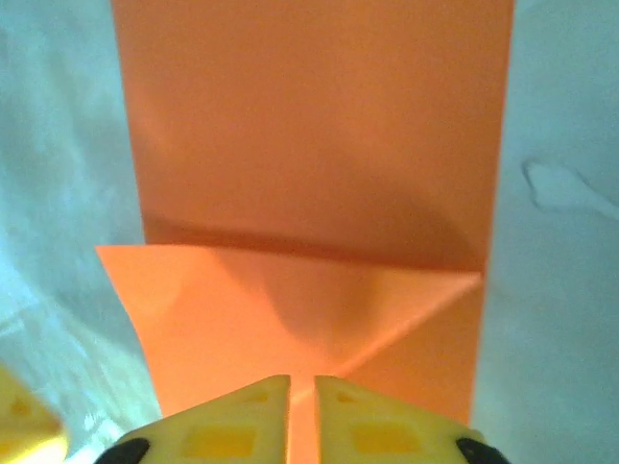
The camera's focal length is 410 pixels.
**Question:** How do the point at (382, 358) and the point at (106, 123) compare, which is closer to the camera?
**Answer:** The point at (382, 358)

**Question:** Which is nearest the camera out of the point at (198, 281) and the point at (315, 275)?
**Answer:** The point at (315, 275)

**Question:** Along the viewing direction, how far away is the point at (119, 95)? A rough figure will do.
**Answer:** Approx. 5 in

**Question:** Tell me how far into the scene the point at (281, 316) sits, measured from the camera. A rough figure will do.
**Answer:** Approx. 4 in

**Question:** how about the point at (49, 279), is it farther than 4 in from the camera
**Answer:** Yes

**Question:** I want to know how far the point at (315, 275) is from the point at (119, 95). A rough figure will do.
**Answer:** Approx. 3 in

